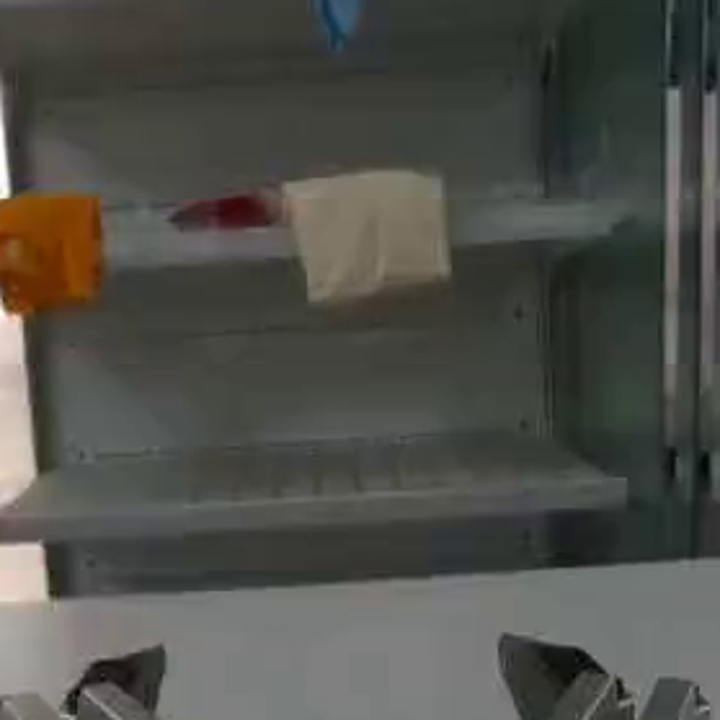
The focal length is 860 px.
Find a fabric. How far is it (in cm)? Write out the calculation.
Position in the image: (29, 238)
Edge pixels: (27, 194), (37, 307)
Span in the image = sqrt((37 - 27)**2 + (307 - 194)**2) = 113 px
Physical span ~ 14.4 cm
Distance from the camera = focal length * physical span / span in the image = 860 * 14.4 / 113 = 109.6 cm
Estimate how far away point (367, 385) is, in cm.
150.8
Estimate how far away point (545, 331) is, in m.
1.478
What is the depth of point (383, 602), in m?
0.589
